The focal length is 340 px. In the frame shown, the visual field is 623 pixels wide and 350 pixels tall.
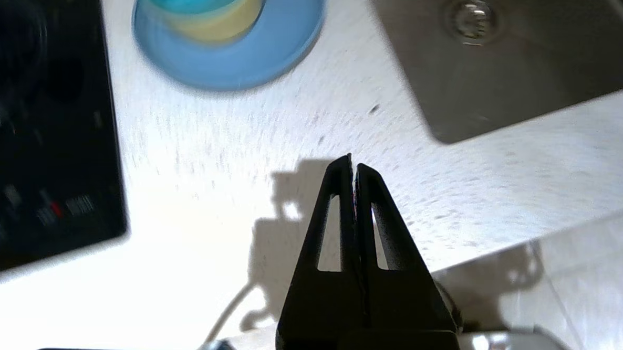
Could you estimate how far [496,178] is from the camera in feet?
0.978

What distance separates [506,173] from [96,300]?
375 mm

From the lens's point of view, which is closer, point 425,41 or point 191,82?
point 191,82

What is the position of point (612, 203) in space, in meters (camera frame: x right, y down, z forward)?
(0.257, 0.025, 0.284)

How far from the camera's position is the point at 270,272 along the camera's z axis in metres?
0.288

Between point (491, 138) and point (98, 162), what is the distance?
37.0cm

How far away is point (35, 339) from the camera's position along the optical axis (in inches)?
11.28

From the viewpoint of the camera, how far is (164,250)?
0.303 meters

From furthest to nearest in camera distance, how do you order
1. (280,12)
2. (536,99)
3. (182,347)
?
(536,99), (280,12), (182,347)

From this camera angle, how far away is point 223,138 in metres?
0.331

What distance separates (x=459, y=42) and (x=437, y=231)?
0.448 m

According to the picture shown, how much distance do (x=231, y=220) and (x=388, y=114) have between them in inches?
6.94

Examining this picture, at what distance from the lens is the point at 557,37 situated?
1.926 ft

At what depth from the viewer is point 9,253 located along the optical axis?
306 mm

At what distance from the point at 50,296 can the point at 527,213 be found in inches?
16.56

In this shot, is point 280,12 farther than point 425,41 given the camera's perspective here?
No

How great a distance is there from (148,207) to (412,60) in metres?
0.488

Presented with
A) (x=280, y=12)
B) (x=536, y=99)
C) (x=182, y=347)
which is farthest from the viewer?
(x=536, y=99)

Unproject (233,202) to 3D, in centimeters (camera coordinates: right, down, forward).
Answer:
(-7.0, 2.5, 31.0)

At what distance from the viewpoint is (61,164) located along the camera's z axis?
0.331 metres

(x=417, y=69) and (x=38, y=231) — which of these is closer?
(x=38, y=231)

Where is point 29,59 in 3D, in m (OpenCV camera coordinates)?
(-0.307, -0.126, 0.376)

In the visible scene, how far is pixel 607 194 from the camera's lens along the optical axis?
0.287 m
